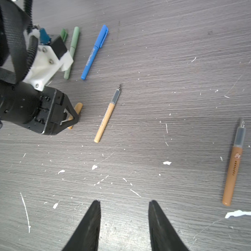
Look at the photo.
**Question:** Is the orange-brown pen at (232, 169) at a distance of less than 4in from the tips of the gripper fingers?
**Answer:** No

